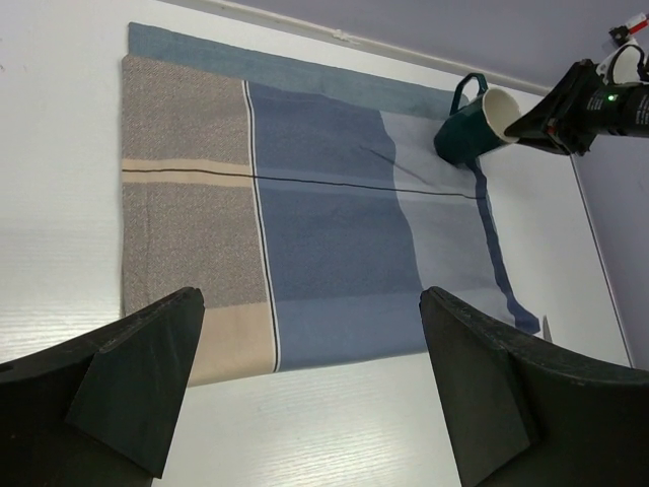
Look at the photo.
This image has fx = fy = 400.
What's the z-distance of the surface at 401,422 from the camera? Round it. 48 cm.
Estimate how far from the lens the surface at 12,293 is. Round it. 36 cm.
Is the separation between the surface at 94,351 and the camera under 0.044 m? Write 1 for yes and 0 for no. 0
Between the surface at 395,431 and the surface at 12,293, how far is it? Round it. 42 cm.
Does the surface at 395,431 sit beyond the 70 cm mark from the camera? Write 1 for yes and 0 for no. 0
